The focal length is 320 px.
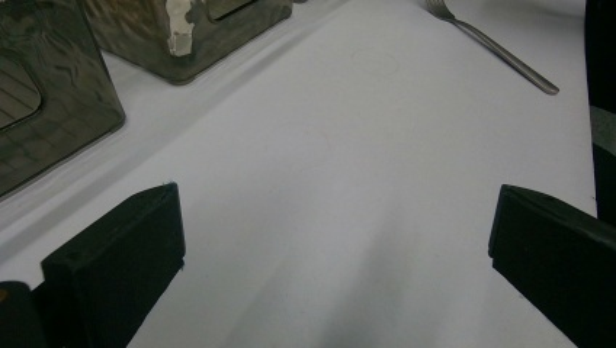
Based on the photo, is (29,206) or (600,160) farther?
(600,160)

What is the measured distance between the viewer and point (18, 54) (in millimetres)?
127

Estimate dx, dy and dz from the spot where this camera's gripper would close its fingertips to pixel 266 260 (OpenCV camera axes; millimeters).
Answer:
(-29, 32, 31)

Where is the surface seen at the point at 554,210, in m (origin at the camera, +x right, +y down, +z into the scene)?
(0.054, 0.008, 0.068)

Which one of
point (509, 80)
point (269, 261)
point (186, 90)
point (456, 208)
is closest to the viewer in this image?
point (269, 261)

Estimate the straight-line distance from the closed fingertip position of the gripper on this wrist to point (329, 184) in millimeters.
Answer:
62

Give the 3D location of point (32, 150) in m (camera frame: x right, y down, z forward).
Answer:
(-0.131, -0.012, 0.149)

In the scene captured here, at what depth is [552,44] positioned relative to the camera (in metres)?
0.32

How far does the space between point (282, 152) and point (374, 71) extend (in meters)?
0.12

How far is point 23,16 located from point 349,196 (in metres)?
0.16

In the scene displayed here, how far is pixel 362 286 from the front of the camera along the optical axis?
0.463ft

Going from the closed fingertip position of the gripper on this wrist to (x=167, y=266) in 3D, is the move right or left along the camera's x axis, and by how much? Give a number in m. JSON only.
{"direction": "left", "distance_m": 0.045}

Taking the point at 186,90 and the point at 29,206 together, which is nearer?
the point at 29,206

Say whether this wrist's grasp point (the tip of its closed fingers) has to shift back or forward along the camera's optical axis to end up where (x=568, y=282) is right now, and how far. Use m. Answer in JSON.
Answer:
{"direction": "back", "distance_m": 0.050}

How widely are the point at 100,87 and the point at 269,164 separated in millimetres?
96

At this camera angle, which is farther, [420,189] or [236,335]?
[420,189]

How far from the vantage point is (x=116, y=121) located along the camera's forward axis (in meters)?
0.18

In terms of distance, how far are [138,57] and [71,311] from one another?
0.21 meters

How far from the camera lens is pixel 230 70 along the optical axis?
0.768 feet

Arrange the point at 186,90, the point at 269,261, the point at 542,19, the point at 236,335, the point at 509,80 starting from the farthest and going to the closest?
the point at 542,19 > the point at 509,80 > the point at 186,90 > the point at 269,261 > the point at 236,335

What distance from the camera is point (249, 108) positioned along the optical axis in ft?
0.69

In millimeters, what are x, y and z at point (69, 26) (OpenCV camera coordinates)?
(-105, -65, 137)

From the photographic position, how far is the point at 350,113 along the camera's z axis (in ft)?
0.71

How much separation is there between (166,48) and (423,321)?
0.20 meters

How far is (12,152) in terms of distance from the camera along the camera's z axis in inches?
5.59

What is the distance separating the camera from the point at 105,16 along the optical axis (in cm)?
20.3

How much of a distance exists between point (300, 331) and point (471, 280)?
8.5cm
